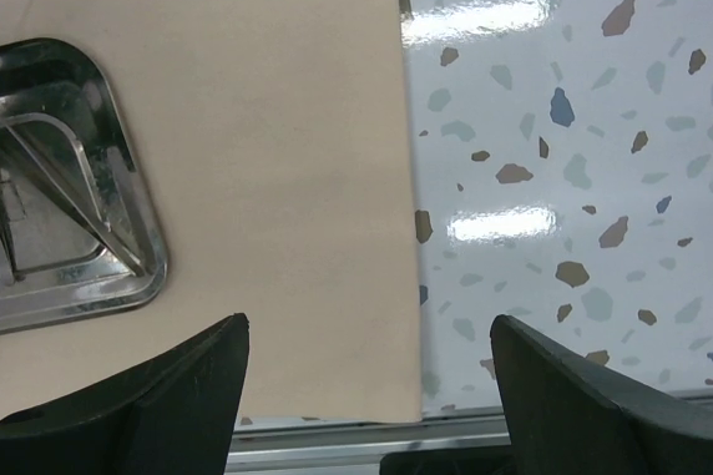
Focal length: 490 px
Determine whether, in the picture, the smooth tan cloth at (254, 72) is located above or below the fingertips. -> Above
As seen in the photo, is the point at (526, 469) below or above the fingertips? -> Below
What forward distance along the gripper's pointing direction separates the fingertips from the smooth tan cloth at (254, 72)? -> Approx. 0.179 meters
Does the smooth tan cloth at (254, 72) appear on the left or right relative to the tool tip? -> Left
